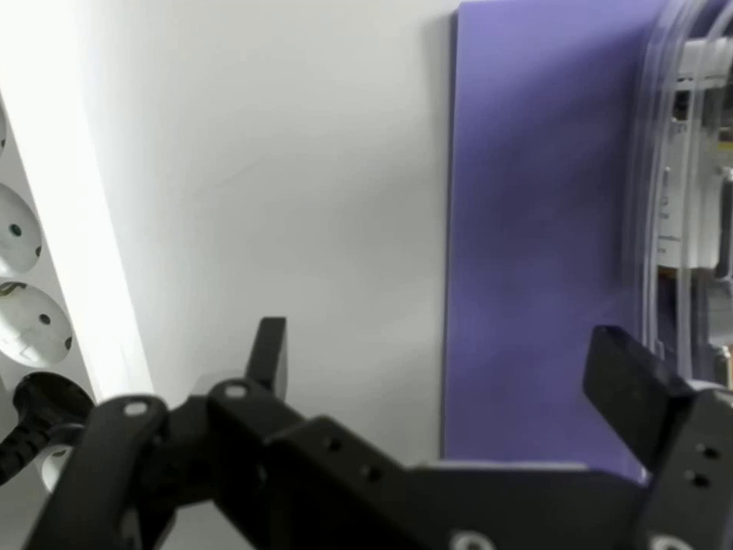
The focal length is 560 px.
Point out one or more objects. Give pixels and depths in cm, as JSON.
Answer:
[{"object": "box", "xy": [682, 198], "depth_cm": 18.8}, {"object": "mat", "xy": [531, 229], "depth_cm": 22.4}]

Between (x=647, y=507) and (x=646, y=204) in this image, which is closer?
(x=647, y=507)

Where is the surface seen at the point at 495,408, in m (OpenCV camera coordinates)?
(0.059, 0.061, 0.259)

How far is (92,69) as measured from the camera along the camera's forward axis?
0.718 ft

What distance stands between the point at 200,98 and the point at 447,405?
0.563 feet

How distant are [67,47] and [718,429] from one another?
0.797ft

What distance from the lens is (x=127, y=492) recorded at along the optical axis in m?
0.09

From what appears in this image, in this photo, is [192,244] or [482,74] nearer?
[482,74]

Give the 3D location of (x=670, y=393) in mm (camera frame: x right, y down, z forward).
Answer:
(68, 27, 129)

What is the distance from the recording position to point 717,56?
0.572 feet

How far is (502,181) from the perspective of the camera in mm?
218

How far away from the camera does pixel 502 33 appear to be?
197 millimetres

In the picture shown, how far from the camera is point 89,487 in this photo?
85 millimetres

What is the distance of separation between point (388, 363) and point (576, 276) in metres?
0.09

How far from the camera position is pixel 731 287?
19.3 centimetres

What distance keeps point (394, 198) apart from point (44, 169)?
0.13m

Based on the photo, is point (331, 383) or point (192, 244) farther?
point (331, 383)

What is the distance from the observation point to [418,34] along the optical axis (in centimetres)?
20.1
